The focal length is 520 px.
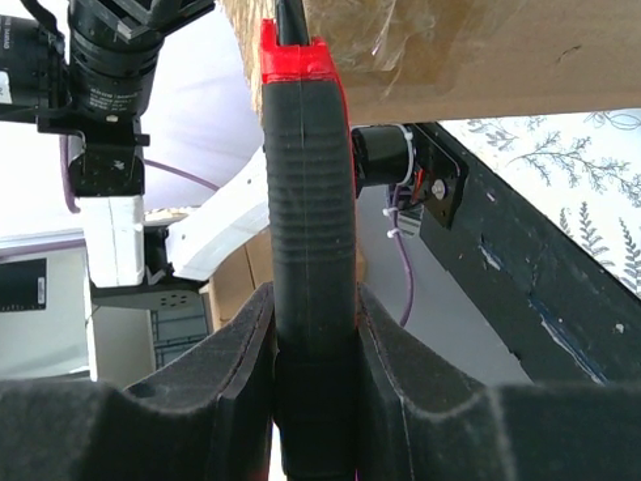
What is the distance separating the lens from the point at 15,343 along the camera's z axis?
9.450 ft

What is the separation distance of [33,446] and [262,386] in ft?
0.16

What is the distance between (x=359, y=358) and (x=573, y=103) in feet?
0.45

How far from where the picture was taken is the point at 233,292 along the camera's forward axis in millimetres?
684

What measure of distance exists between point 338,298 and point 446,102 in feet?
0.29

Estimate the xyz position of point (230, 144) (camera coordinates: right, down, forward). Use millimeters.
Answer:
(-142, -152, 811)

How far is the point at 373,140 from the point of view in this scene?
1.699ft

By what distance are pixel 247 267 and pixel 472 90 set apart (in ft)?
1.88

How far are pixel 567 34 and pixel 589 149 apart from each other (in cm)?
18.9

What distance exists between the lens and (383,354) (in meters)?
0.09

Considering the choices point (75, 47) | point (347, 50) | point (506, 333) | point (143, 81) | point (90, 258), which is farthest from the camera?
point (90, 258)

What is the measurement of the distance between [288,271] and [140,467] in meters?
0.06

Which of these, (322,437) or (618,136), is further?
(618,136)

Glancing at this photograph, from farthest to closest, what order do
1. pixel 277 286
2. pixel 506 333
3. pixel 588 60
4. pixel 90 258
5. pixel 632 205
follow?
1. pixel 90 258
2. pixel 506 333
3. pixel 632 205
4. pixel 588 60
5. pixel 277 286

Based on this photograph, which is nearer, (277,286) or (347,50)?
(277,286)

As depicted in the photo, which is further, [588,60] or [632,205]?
[632,205]

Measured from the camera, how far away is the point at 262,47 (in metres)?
0.09

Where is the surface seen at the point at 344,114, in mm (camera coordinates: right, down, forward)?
(4, -23, 93)

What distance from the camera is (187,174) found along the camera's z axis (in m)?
0.80

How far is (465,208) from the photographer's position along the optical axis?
1.522 feet

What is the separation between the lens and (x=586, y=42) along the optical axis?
0.505 feet

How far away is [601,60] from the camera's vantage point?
0.16 m

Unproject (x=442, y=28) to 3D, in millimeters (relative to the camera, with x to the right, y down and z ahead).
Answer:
(33, -56, 134)
